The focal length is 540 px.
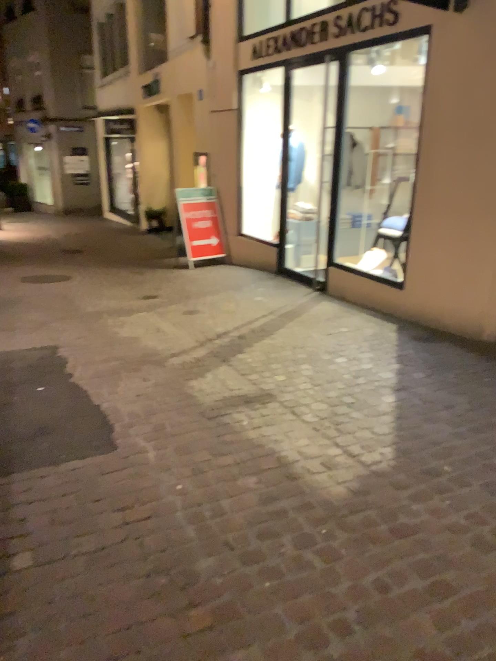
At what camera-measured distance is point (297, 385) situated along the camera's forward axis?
3.60 metres

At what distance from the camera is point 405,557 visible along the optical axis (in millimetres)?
1973

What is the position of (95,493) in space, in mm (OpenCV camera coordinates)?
(-665, 747, 2385)

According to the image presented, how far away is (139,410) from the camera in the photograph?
323cm

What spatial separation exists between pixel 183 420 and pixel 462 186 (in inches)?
114

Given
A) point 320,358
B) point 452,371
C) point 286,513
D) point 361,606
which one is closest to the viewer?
point 361,606

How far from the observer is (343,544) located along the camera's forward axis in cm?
205

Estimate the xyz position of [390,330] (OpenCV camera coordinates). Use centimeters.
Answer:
(124, 6, 470)

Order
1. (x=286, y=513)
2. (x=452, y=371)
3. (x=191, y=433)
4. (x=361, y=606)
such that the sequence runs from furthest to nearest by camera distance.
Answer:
(x=452, y=371)
(x=191, y=433)
(x=286, y=513)
(x=361, y=606)

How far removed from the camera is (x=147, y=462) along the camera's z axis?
8.70 feet

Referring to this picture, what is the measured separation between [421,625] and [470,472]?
1.01 metres

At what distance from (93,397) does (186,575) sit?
5.80 ft

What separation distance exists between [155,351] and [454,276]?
2.51m

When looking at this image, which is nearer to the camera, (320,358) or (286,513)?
(286,513)

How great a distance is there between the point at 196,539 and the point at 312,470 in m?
0.72

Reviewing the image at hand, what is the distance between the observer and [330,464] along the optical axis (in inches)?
103

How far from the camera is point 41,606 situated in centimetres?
175

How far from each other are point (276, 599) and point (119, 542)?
0.65 m

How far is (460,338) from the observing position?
4.44m

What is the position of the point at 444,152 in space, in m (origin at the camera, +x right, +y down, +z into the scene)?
(1.59, -1.38, 4.37)

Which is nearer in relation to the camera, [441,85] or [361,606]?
[361,606]

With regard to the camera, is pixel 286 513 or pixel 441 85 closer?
pixel 286 513

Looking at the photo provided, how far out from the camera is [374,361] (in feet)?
13.1
